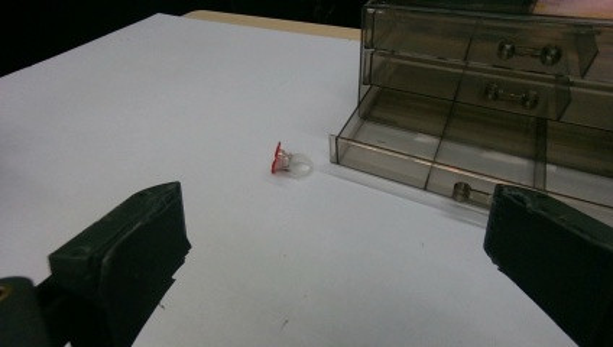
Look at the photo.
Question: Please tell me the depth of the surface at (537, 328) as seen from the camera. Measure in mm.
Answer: About 162 mm.

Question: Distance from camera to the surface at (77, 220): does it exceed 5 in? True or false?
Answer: True.

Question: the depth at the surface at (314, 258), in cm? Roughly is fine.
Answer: About 20 cm.

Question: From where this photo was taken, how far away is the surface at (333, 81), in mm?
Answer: About 365 mm.

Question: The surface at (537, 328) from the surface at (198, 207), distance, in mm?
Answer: About 222 mm.

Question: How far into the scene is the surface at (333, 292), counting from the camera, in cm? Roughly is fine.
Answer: About 18 cm.

